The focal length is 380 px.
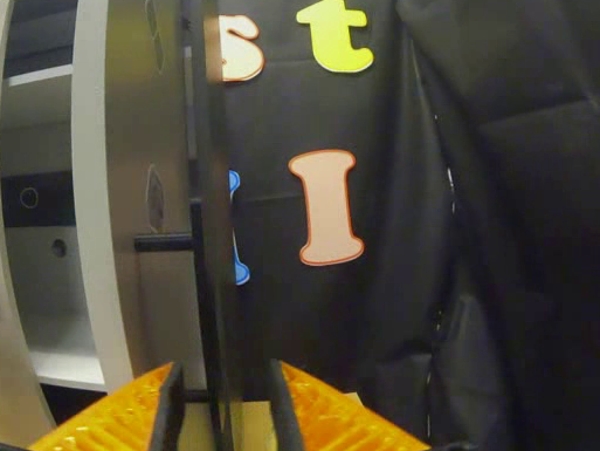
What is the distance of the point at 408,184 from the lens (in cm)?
97.7

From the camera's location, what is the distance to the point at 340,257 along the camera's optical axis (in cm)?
95.4

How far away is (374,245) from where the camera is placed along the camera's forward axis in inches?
38.42

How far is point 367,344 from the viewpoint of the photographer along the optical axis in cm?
98.4

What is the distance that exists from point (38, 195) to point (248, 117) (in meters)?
0.539

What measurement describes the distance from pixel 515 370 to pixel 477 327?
19.2 cm

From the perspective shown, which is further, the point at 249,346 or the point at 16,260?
the point at 249,346

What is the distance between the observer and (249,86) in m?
0.892

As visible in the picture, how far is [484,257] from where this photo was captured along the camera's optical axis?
82.3 cm

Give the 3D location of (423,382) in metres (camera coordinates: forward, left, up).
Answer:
(0.965, -0.379, -0.510)

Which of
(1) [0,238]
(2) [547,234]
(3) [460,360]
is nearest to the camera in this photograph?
(1) [0,238]

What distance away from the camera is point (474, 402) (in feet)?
2.665

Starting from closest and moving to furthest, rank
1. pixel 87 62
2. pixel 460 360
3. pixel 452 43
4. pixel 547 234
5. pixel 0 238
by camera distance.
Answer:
pixel 87 62, pixel 0 238, pixel 547 234, pixel 452 43, pixel 460 360

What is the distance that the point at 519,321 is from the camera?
0.689 meters

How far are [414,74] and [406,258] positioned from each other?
583mm

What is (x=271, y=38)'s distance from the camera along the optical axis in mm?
912

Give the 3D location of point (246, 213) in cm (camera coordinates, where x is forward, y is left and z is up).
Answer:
(88.9, 12.8, 3.1)

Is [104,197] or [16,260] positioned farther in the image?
[16,260]

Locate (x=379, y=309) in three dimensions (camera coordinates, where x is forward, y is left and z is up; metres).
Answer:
(0.981, -0.221, -0.257)

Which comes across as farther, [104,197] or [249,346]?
[249,346]

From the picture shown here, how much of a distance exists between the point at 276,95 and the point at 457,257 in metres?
0.686

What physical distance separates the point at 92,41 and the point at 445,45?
0.891 meters

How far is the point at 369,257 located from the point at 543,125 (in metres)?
0.586
